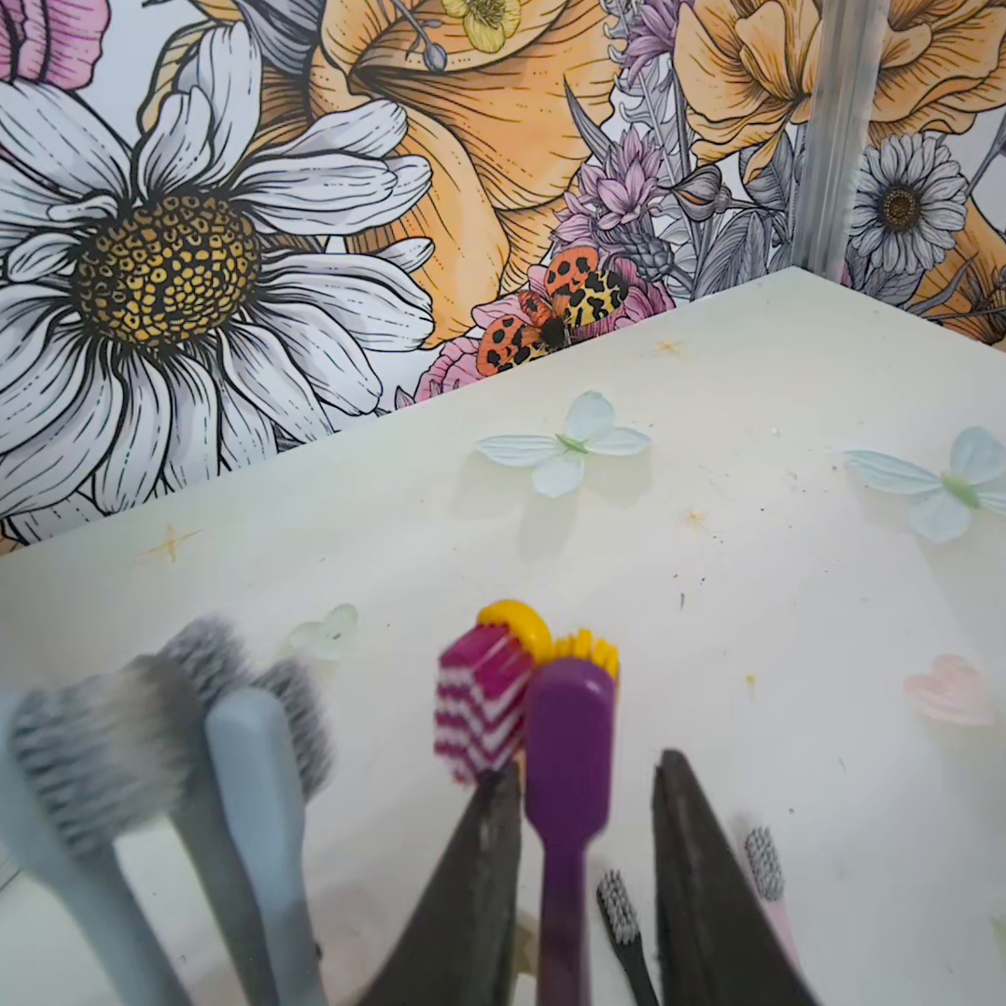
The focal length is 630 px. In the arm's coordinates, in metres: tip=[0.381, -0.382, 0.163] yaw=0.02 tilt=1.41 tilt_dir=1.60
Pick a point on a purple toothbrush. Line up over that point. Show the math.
Purple toothbrush: at (566, 772)
Where the gripper would land: (593, 795)
Error right in the image: about -0.003 m
Error up in the image: about -0.002 m
Image right, in the arm's axes = (cos(yaw), sin(yaw)) = (cos(0.02), sin(0.02)) = (1.000, 0.020)
Image up, in the arm's axes = (-sin(yaw), cos(yaw)) = (-0.020, 1.000)
Move = error right * image right + error up * image up = -0.003 * (1.000, 0.020) + (-0.002) * (-0.020, 1.000) = (-0.003, -0.002) m
New position = tip + move = (0.381, -0.382) + (-0.003, -0.002) = (0.378, -0.384) m
Distance to move = sqrt((-0.003)^2 + (-0.002)^2) = 0.004 m
Lined up already (within 0.02 m)? 0.004 < 0.02, so yes
